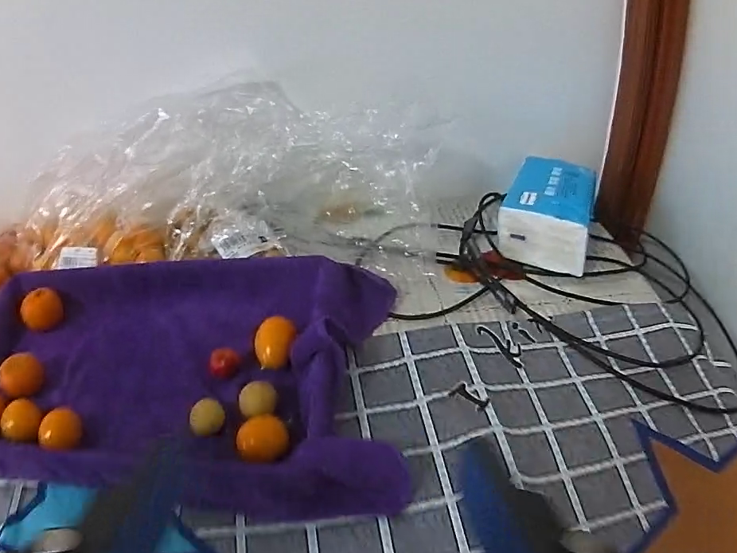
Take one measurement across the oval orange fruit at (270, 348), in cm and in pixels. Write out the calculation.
Actual size ≈ 4.0 cm
Endpoints: (264, 368), (281, 317)
Size in the image = √((281 − 264)² + (368 − 317)²) = 54 px
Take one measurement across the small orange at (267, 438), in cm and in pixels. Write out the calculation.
Actual size ≈ 3.3 cm
Endpoints: (235, 438), (289, 438)
Size in the image = 289 − 235 = 54 px
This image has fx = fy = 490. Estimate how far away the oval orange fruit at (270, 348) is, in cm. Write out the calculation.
Distance = focal length × actual size ÷ size in the image = 490 × 4.0 ÷ 54 = 36.3 cm
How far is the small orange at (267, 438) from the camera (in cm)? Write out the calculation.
Distance = focal length × actual size ÷ size in the image = 490 × 3.3 ÷ 54 = 29.9 cm
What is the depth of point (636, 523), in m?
0.24
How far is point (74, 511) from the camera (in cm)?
28.4
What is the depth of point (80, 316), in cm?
42.8
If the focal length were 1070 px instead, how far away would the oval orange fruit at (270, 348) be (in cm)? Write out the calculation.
Distance = focal length × actual size ÷ size in the image = 1070 × 4.0 ÷ 54 = 79.3 cm
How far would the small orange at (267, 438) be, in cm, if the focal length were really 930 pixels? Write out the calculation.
Distance = focal length × actual size ÷ size in the image = 930 × 3.3 ÷ 54 = 56.8 cm
